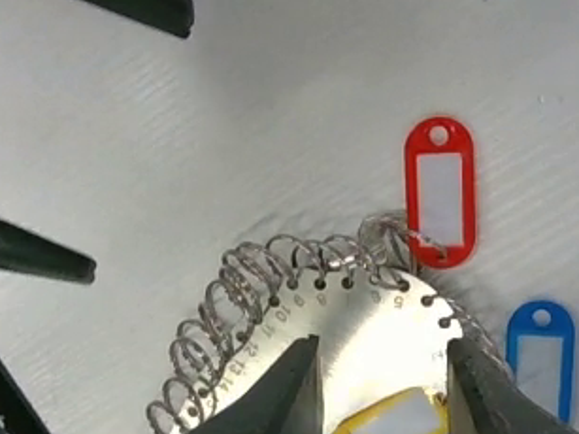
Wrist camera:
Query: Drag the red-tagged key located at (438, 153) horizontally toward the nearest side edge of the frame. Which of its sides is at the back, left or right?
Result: Left.
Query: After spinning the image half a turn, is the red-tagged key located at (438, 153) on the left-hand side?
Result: Yes.
